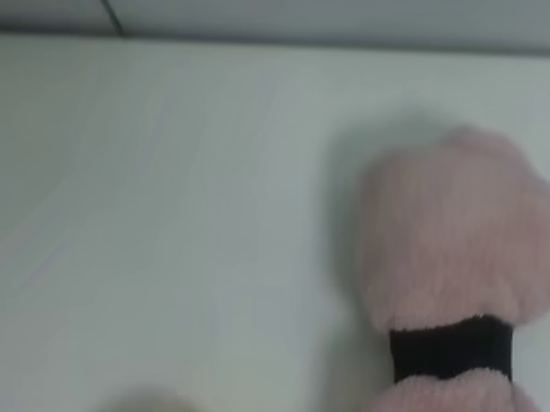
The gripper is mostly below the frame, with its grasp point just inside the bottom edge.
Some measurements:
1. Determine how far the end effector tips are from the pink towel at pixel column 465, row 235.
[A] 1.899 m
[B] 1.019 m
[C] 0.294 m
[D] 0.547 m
C
